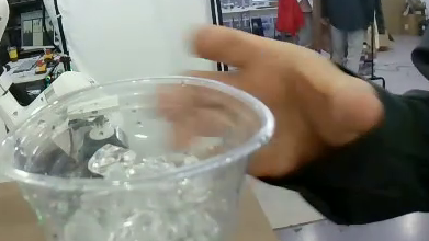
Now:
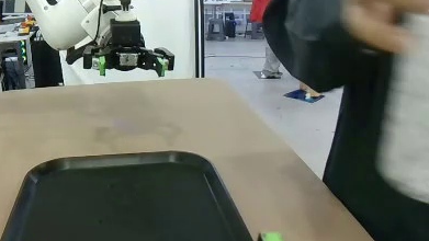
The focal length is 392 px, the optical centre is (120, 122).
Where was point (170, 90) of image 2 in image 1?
hidden
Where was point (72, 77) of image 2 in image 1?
hidden
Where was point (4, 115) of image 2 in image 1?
out of view
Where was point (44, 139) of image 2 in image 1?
out of view
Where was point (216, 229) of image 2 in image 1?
out of view
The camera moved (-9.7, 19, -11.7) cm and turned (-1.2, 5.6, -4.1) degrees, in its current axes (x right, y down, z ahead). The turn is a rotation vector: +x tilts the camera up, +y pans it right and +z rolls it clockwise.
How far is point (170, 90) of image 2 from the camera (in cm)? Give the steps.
Match in image 1: hidden, so can't triangulate
Estimated depth ≈ 91.8 cm
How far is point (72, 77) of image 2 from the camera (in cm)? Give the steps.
Match in image 1: hidden, so can't triangulate
Estimated depth ≈ 239.1 cm
